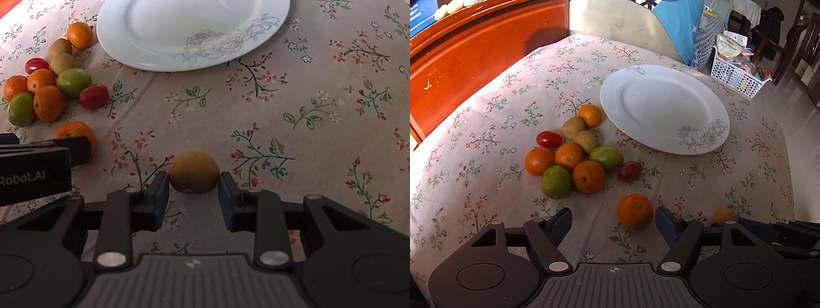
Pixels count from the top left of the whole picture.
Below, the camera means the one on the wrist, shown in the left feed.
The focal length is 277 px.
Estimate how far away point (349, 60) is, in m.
0.211
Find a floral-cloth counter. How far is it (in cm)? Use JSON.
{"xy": [326, 94], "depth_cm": 19.8}
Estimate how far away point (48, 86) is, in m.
0.217
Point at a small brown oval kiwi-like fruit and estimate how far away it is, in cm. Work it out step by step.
Location: (193, 172)
Opposite edges: (193, 150), (193, 194)
Apparent size = 194 - 150 = 44 px
Physical size ≈ 2.3 cm
Distance = focal length · physical size / apparent size = 277 · 2.3 / 44 = 14.5 cm
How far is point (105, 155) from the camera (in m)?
0.197
